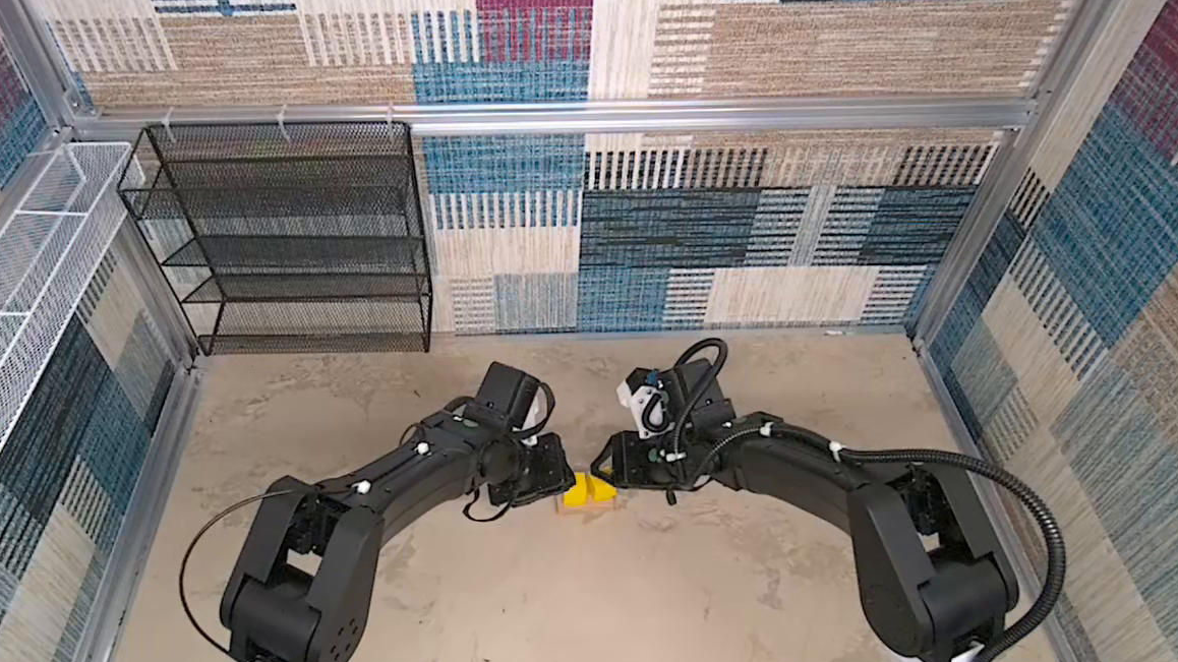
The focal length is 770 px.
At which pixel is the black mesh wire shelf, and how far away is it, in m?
(270, 237), 1.122 m
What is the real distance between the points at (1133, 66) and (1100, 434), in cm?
40.3
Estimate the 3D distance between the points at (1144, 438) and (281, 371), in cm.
110.8
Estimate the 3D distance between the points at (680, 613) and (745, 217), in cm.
57.2
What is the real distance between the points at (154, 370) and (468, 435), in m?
0.704
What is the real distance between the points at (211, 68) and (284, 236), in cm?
25.5
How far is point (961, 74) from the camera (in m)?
0.944
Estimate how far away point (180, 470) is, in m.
1.099
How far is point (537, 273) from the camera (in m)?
1.180
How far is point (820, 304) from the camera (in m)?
1.240
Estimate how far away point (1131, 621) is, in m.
0.853
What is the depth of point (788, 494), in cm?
69.3
